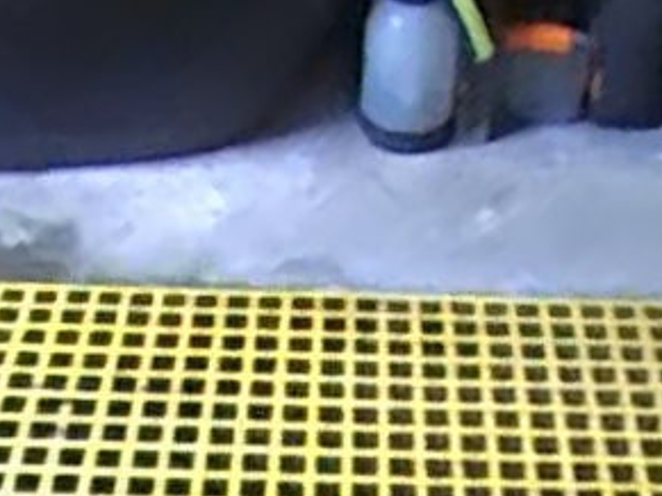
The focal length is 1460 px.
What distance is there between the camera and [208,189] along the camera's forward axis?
193.7 centimetres

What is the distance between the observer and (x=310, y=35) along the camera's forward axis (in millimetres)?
1981

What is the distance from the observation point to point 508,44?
6.293 ft

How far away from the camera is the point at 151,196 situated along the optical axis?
1957mm

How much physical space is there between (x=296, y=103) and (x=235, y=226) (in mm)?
205

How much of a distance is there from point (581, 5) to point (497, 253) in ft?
1.222

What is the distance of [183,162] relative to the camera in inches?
76.58

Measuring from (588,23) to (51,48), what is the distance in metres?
0.753

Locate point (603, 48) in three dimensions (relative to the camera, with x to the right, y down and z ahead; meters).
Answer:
(0.367, -0.268, 1.958)

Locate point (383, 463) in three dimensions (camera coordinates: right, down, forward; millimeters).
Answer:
(12, 49, 337)

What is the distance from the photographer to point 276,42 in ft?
6.558

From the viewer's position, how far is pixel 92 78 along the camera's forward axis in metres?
2.075

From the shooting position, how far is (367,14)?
1.945 m

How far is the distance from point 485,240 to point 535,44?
0.267 m

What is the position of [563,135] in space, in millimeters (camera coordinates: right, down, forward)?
(313, -152, 1968)

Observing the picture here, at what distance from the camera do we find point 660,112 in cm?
200.3

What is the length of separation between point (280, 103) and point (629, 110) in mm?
480

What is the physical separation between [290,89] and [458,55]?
236 millimetres
